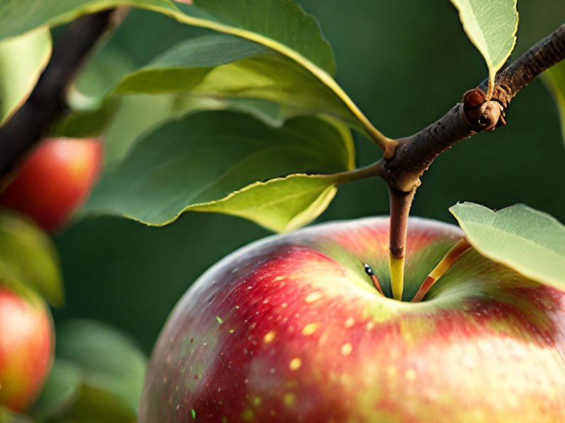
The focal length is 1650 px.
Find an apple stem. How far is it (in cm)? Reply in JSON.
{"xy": [399, 238], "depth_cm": 27.2}
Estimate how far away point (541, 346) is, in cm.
25.8
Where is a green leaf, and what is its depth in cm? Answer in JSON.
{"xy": [228, 170], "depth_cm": 30.8}
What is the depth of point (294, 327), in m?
0.255
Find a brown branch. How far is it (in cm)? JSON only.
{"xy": [518, 79], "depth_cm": 25.6}
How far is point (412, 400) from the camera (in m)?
0.248
